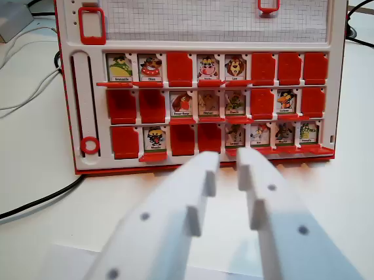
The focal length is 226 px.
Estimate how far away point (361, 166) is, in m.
0.292
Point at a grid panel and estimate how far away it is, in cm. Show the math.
Position in the image: (210, 13)
Edge pixels: (104, 11), (326, 14)
Size in the image = √((326 − 104)² + (14 − 11)²) = 222 px
Real size ≈ 23.6 cm
Depth = focal length × real size / size in the image = 226 × 23.6 / 222 = 24.0 cm
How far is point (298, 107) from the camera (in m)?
0.269
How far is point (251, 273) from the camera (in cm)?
21.3
